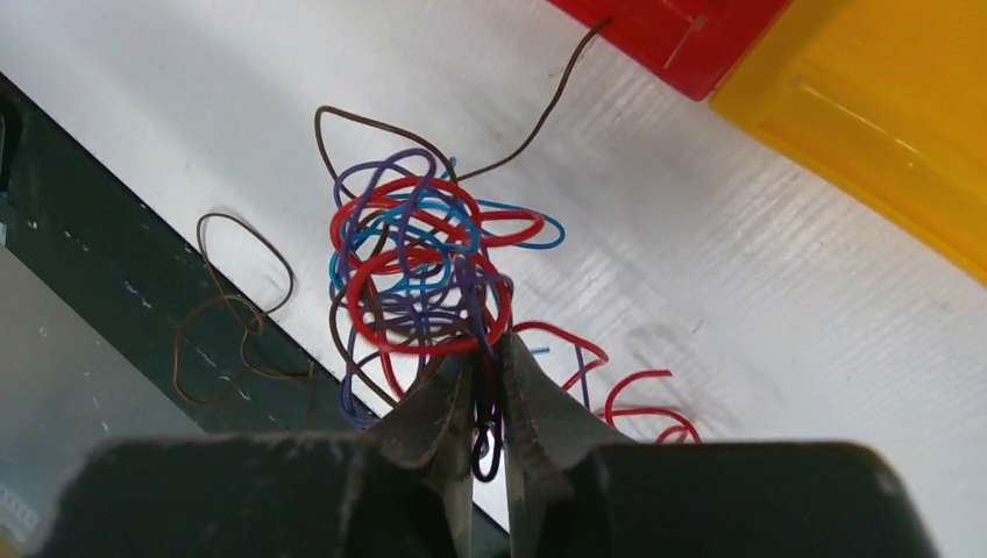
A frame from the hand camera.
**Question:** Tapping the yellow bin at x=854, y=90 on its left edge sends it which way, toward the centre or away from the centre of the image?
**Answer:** Away from the centre

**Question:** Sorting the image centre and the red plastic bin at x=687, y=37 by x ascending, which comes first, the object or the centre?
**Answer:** The centre

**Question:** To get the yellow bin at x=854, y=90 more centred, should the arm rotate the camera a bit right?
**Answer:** Yes

